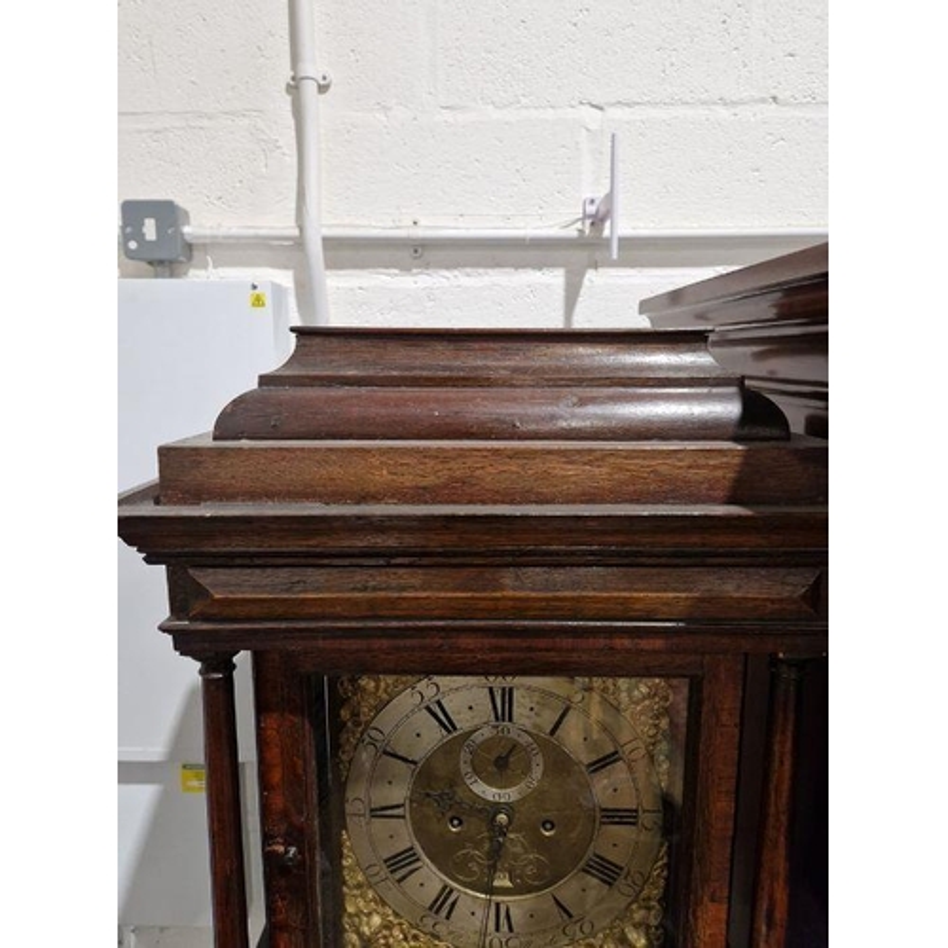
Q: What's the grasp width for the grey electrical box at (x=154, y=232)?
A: approx. 0.3 feet
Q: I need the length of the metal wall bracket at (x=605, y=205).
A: approx. 0.5 feet
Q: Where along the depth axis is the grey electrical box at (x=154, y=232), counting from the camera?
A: approx. 4.5 feet
